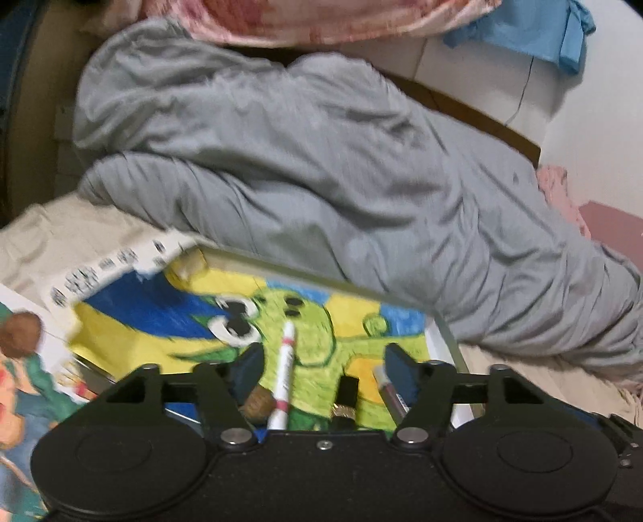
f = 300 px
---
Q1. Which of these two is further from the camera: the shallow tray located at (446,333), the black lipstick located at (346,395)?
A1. shallow tray

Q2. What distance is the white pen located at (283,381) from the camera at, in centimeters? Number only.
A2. 24.8

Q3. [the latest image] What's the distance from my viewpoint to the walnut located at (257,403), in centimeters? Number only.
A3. 20.8

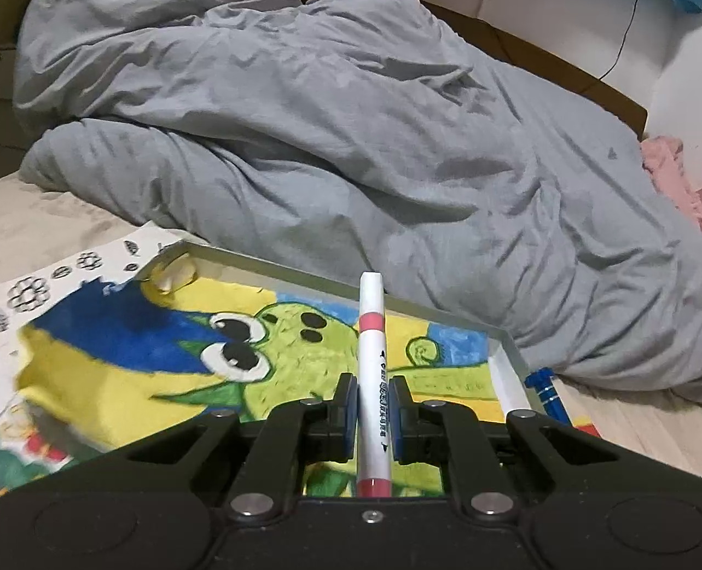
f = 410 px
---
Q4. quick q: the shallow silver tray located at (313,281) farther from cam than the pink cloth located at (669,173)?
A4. no

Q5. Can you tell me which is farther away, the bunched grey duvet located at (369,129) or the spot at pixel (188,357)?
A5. bunched grey duvet located at (369,129)

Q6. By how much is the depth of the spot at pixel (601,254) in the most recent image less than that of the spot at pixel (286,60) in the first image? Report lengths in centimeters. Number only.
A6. 42.2

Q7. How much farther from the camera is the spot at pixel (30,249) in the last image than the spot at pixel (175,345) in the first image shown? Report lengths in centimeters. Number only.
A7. 8.7

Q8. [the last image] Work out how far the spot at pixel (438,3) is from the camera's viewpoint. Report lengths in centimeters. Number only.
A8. 99.6

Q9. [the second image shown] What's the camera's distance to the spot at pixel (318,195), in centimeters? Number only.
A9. 41.0

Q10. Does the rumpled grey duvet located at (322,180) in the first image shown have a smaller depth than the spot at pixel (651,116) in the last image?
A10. yes

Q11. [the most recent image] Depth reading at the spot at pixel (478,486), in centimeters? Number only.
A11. 6.4

